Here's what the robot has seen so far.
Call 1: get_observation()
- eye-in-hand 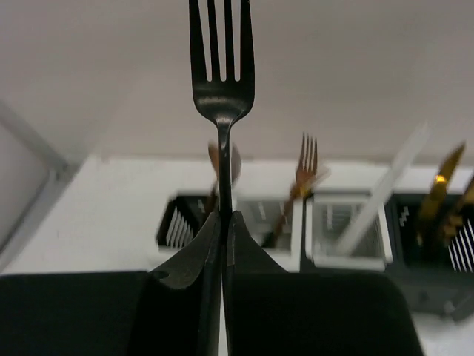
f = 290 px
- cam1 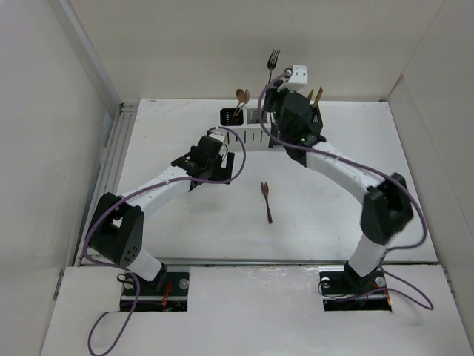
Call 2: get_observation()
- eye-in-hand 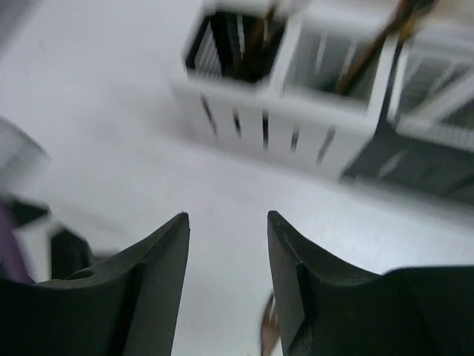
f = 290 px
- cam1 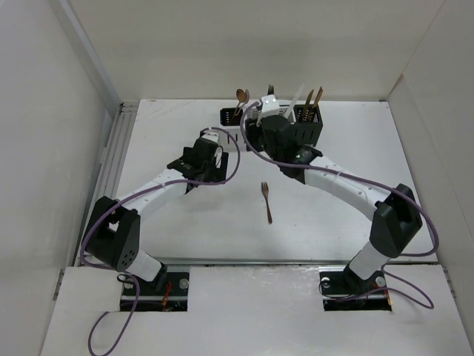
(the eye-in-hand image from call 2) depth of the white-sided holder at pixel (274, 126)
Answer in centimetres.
27.3 cm
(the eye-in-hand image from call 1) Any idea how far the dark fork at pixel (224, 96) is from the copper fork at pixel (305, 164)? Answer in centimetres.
23.5 cm
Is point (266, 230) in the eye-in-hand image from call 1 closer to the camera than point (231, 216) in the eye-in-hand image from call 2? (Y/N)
N
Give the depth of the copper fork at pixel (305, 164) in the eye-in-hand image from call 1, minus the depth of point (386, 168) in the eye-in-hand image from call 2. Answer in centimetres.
7.3 cm
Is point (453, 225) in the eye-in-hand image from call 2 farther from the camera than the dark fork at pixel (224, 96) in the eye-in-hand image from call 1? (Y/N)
Y
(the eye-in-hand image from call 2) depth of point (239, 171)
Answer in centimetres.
37.6 cm
